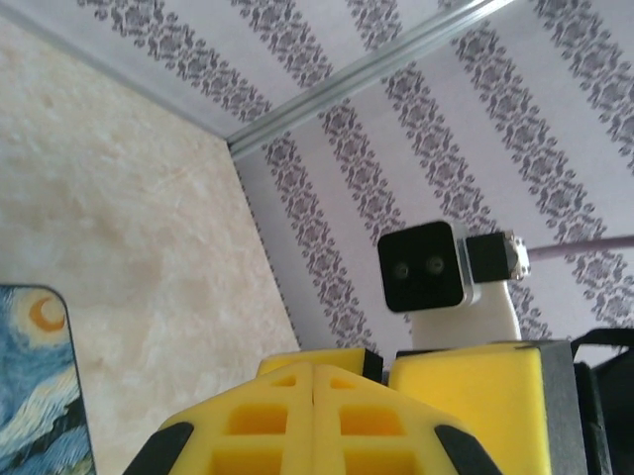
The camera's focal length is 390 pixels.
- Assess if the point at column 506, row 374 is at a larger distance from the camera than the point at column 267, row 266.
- No
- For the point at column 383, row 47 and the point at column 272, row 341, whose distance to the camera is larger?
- The point at column 383, row 47
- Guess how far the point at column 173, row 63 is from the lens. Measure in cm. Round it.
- ~56 centimetres
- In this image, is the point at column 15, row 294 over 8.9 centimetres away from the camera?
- Yes
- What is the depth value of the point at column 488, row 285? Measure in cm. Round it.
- ~18 centimetres
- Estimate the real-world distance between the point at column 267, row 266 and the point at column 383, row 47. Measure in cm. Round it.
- ~44 centimetres
